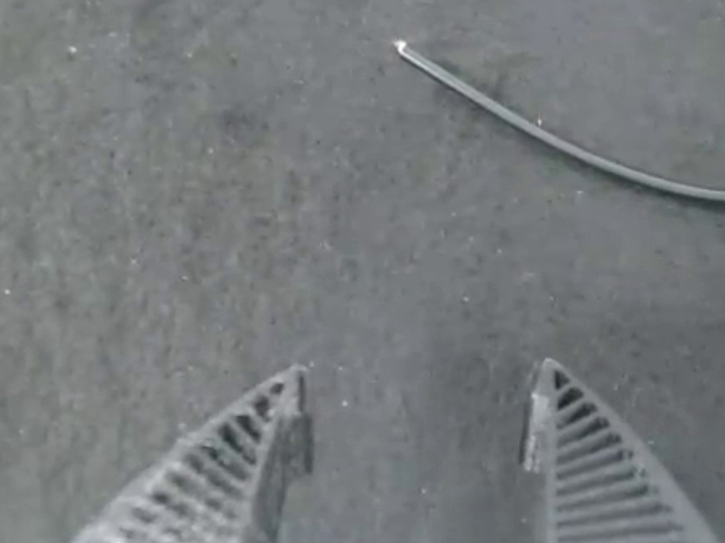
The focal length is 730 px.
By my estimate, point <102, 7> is 20.5 centimetres from the camera.
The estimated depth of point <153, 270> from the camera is 18.1 centimetres.
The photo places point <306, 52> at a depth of 19.5 centimetres.
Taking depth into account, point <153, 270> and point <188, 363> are 2.6 centimetres apart.
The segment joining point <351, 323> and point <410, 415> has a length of 2.6 centimetres.
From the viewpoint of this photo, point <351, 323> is 17.3 centimetres away.
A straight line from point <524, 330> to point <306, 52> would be 9.3 centimetres long.
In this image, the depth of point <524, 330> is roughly 16.8 centimetres.
